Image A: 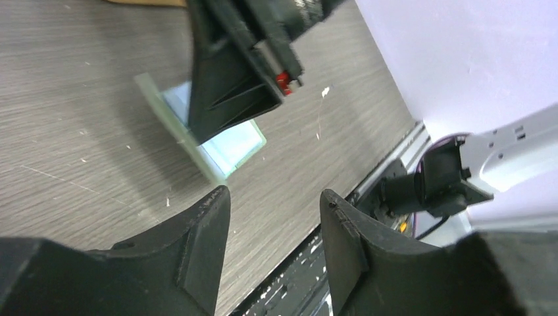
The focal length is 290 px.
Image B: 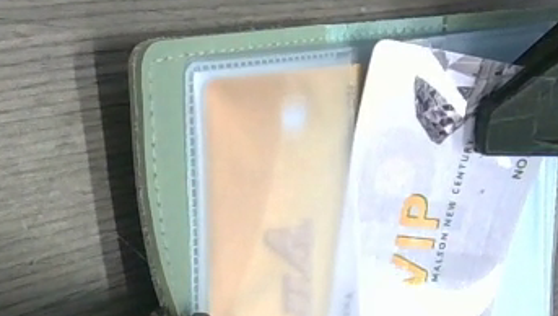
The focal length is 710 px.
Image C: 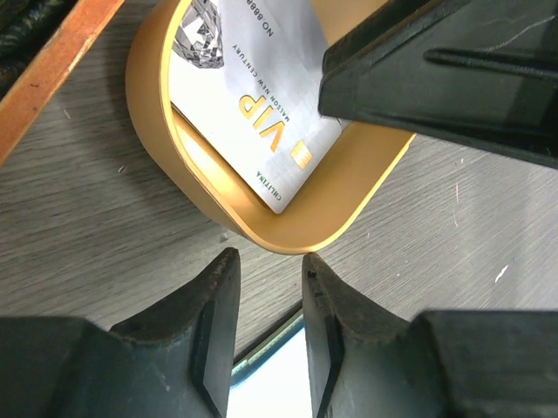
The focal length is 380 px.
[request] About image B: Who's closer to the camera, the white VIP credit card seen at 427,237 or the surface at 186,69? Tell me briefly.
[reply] The closer one is the surface at 186,69.
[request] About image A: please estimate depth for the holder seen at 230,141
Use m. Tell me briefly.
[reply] Estimated at 0.294 meters.
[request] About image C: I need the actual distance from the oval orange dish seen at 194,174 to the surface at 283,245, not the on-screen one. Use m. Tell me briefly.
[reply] The distance is about 0.049 meters.
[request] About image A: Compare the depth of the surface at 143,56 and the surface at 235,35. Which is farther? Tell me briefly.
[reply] It would be the surface at 143,56.
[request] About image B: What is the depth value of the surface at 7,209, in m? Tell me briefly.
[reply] Around 0.124 meters.
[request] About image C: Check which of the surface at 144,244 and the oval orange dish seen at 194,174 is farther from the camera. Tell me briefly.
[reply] The surface at 144,244 is the more distant one.
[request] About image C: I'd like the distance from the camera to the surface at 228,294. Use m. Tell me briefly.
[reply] The camera is 0.115 meters from the surface at 228,294.
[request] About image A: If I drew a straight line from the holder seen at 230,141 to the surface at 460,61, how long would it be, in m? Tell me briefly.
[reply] Just about 0.546 meters.
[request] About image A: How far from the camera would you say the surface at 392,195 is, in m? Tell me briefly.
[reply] Roughly 0.436 meters.
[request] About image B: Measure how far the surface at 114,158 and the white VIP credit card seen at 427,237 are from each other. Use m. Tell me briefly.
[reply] Straight line: 0.086 meters.
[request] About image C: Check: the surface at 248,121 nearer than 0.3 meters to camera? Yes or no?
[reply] yes
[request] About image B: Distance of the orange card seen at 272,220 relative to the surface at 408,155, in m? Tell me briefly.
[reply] Roughly 0.043 meters in a straight line.
